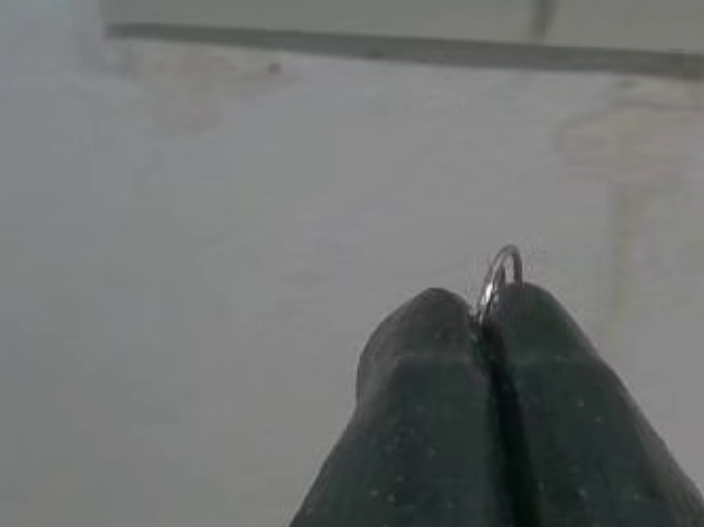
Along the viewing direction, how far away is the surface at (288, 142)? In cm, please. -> 45.2
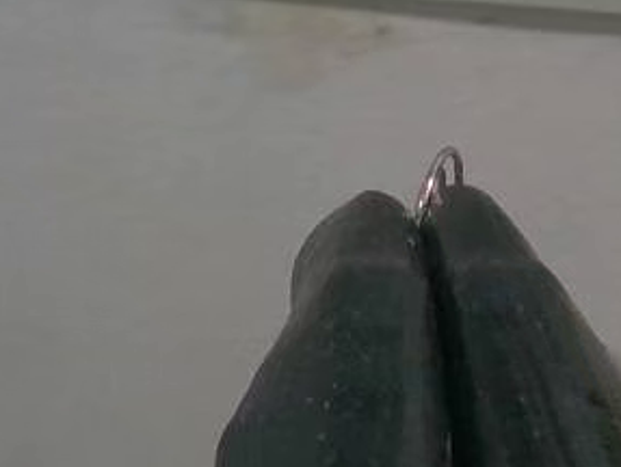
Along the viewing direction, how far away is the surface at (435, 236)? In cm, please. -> 8.6
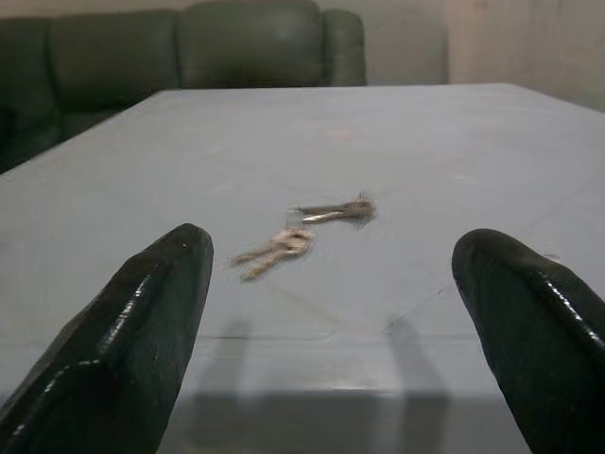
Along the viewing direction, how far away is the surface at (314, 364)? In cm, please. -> 17.1
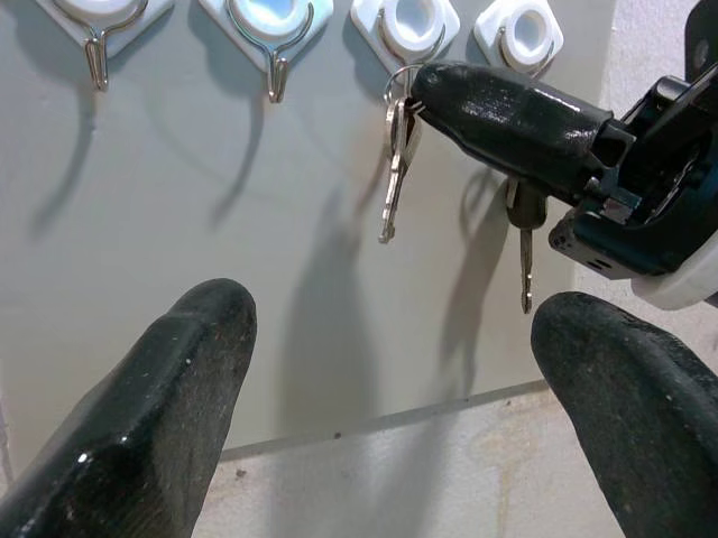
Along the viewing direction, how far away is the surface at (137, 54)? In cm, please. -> 17.1
